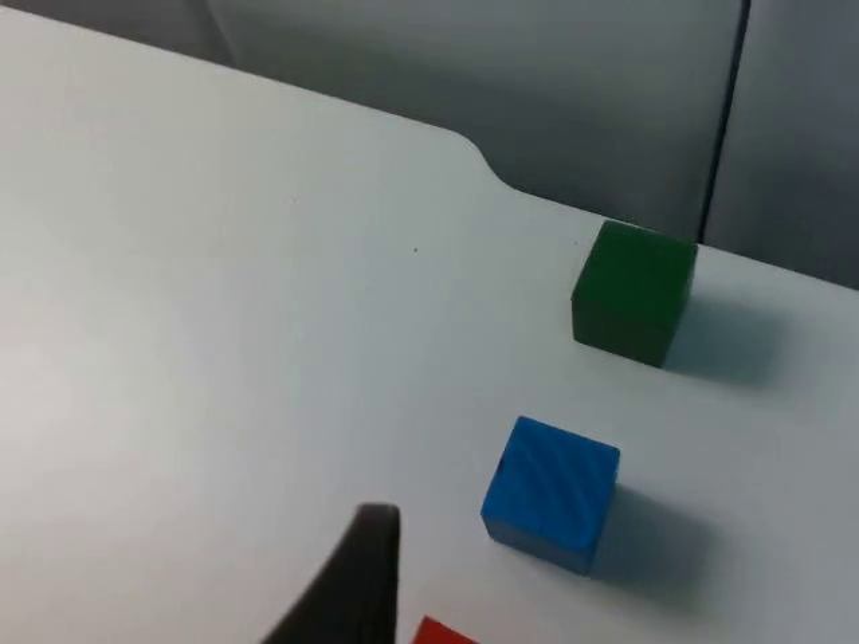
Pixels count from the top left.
Operator: 0.03 meters: is the green cube at pixel (x=631, y=290) wider than that? (yes/no)
Robot: yes
Operator: How far is the blue cube at pixel (x=550, y=490) from where the picture was taken in m? Number only.
Robot: 0.36
